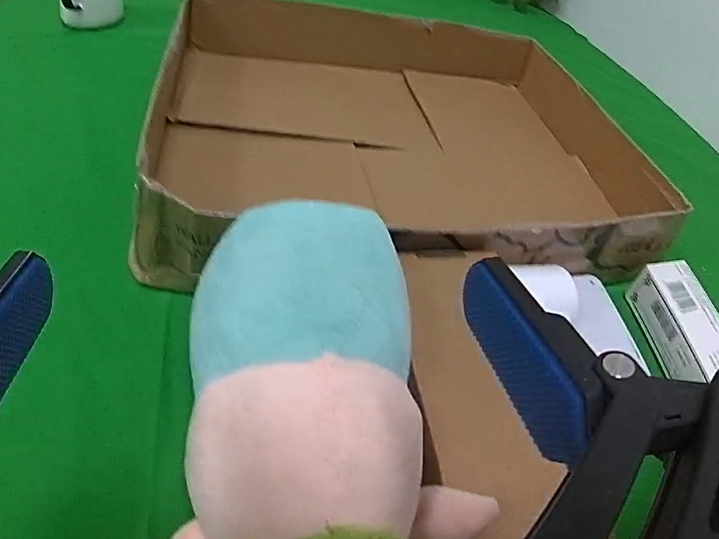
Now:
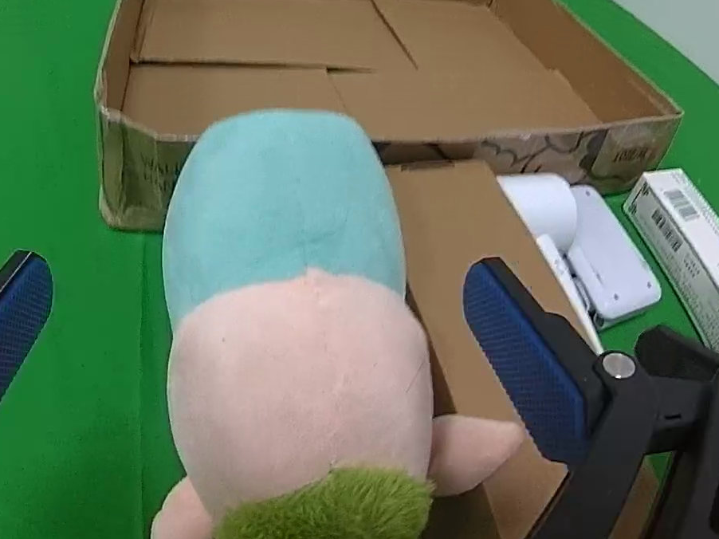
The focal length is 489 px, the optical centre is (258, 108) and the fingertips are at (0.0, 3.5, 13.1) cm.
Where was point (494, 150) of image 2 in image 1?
[505, 241]
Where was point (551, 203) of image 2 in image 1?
[554, 290]
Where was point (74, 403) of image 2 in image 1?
[91, 444]
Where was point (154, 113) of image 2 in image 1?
[188, 180]
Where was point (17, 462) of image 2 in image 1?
[32, 492]
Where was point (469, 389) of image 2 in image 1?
[454, 466]
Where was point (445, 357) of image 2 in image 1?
[439, 434]
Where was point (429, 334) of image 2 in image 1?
[426, 416]
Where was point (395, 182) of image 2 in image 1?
[410, 274]
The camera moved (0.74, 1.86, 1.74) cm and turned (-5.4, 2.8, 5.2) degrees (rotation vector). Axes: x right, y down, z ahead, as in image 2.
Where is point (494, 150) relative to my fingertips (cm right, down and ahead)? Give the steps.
Same point in image 1: (505, 241)
Lens distortion: too large to triangulate
Estimated depth ≈ 24.9 cm
Right of the camera ≈ 13.2 cm
Down from the camera ≈ 2.3 cm
Offset = (right, down, depth) - fingertips = (13.2, 2.3, 24.9) - (0.0, 3.5, 13.1) = (13.2, -1.2, 11.8) cm
Between the fingers? no
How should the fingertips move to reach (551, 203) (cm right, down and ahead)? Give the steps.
Same point in image 1: (554, 290)
Lens distortion: too large to triangulate
Estimated depth ≈ 23.4 cm
Right of the camera ≈ 16.4 cm
Down from the camera ≈ 5.3 cm
Offset = (right, down, depth) - fingertips = (16.4, 5.3, 23.4) - (0.0, 3.5, 13.1) = (16.4, 1.8, 10.3) cm
Between the fingers? no
